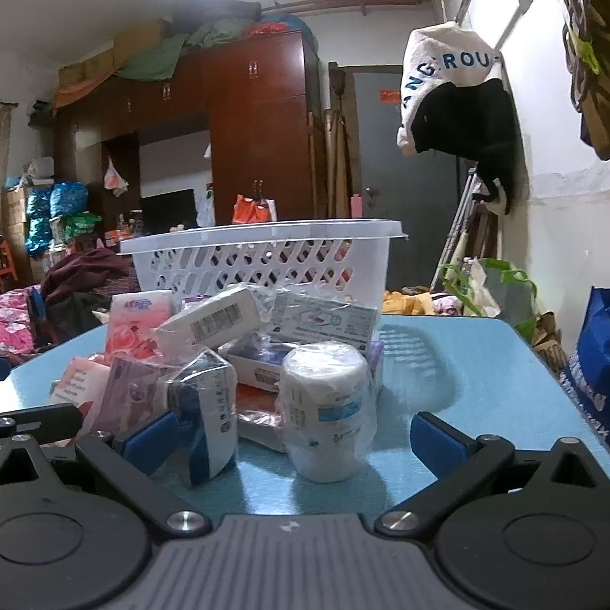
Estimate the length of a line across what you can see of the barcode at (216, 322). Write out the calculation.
Real size ≈ 3.5 cm
Endpoints: (192, 333), (240, 312)
Apparent size = √((240 − 192)² + (333 − 312)²) = 52 px
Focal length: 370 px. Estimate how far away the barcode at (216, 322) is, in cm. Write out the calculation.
Depth = focal length × real size ÷ apparent size = 370 × 3.5 ÷ 52 = 24.9 cm
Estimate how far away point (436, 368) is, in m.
0.318
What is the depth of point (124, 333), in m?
0.263
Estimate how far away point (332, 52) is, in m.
2.517
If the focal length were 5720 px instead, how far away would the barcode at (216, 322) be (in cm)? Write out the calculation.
Depth = focal length × real size ÷ apparent size = 5720 × 3.5 ÷ 52 = 385.0 cm
